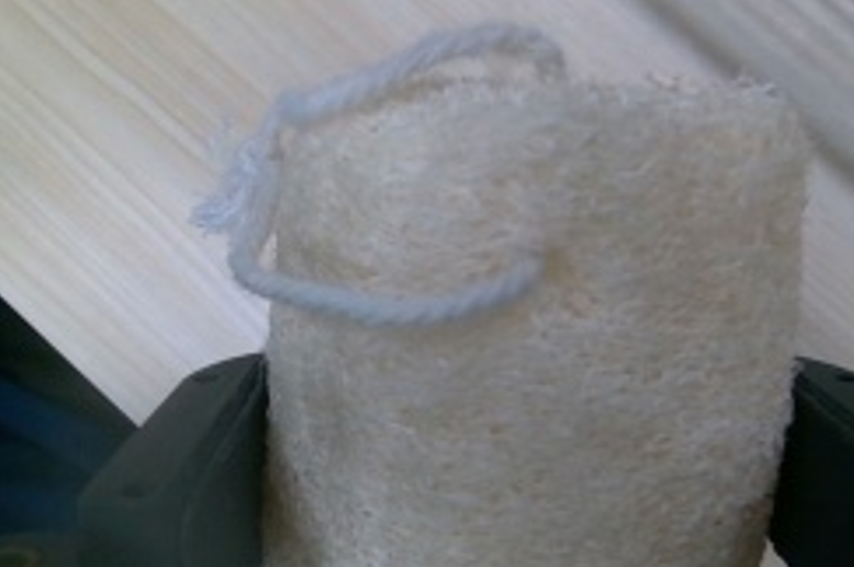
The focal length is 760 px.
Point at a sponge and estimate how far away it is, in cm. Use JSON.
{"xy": [530, 446], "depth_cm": 7.2}
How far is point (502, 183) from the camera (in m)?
0.07
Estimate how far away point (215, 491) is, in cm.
7.5
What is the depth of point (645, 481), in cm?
7.4
